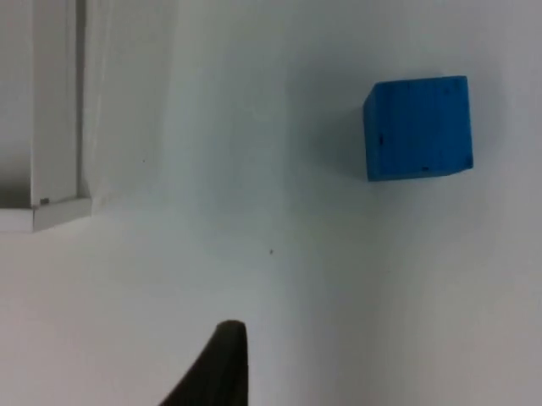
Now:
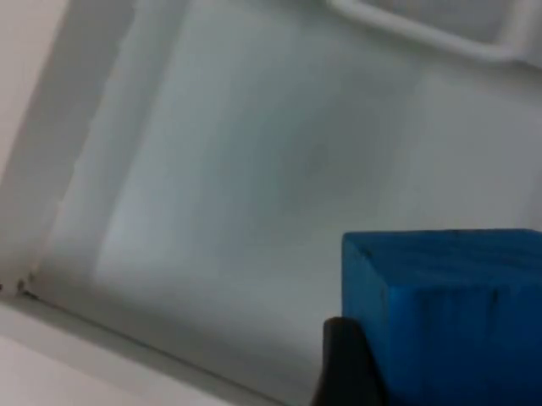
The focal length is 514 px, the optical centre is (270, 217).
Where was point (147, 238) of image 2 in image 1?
out of view
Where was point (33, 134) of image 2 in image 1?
out of view
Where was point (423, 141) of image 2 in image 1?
out of view
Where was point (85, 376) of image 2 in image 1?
out of view
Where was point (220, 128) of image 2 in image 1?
out of view
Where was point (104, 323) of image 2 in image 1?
out of view
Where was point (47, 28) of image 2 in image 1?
out of view
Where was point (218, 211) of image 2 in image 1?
out of view
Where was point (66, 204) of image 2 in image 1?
out of view
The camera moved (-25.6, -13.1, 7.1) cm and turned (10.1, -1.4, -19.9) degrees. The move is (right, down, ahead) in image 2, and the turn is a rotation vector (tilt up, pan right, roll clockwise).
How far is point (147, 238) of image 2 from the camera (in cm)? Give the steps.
Same point in image 1: out of view, so can't triangulate
Estimated depth ≈ 29.6 cm
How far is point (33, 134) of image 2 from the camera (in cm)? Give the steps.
Same point in image 1: out of view, so can't triangulate
Estimated depth ≈ 31.2 cm
